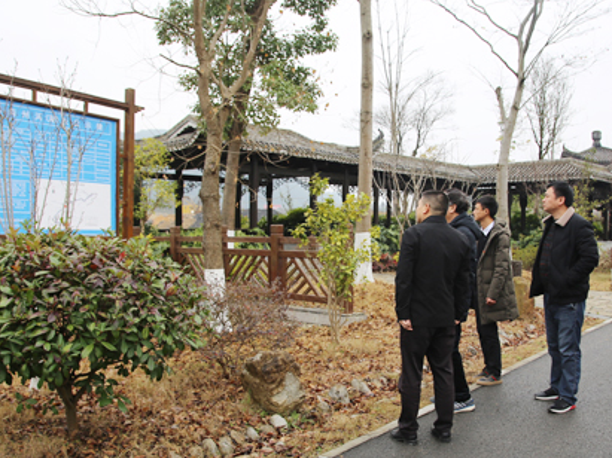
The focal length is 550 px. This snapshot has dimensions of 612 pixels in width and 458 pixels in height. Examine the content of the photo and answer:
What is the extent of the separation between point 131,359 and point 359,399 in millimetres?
2187

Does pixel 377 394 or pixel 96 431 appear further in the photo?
pixel 377 394

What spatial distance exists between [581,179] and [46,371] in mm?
22279

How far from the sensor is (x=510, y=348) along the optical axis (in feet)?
22.9

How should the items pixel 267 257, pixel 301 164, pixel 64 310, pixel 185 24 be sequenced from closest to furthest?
pixel 64 310 → pixel 267 257 → pixel 185 24 → pixel 301 164

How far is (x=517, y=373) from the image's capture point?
223 inches

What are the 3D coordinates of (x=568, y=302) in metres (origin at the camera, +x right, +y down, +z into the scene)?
(2.18, 0.61, 4.42)

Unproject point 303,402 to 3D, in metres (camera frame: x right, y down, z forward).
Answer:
(-0.02, 1.43, 4.45)

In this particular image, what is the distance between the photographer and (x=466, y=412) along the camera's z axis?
446cm

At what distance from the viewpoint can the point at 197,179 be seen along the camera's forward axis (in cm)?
2064

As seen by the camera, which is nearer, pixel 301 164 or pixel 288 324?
pixel 288 324

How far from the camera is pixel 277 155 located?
17061mm

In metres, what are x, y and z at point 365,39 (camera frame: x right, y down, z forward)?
(1.36, -4.29, 12.55)

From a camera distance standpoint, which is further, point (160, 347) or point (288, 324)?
point (288, 324)

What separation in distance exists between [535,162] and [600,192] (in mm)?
3897

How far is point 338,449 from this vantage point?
370 centimetres

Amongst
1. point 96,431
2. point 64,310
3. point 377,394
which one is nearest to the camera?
point 64,310

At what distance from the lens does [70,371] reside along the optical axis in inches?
137

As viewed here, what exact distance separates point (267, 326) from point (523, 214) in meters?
21.0

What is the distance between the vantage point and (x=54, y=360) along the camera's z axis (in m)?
3.31

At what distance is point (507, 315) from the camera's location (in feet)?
16.2

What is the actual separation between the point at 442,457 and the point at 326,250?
342 cm

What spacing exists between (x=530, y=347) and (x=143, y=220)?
43.2 feet
